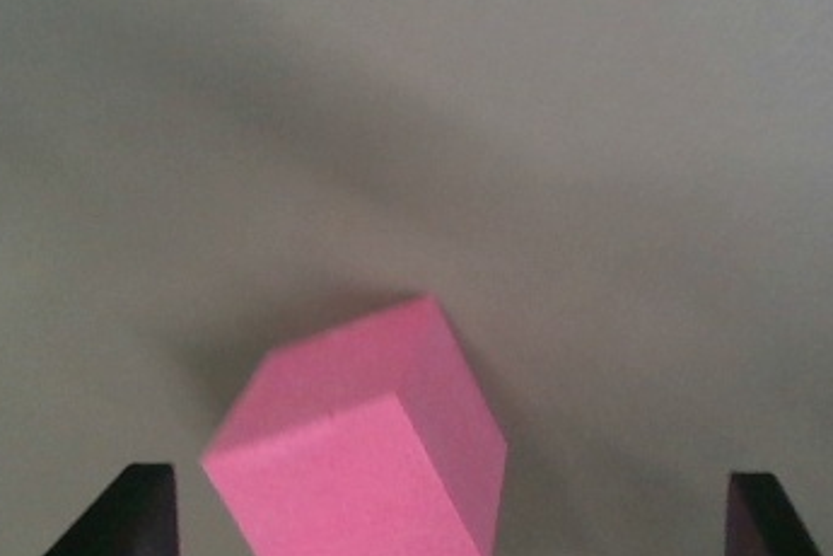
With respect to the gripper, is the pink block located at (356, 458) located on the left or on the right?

Left.

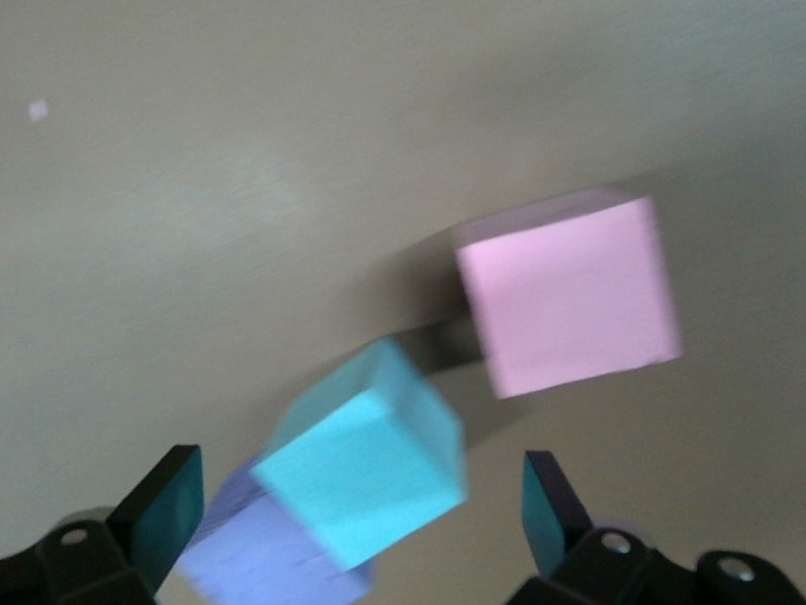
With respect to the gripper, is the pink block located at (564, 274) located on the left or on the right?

Right.

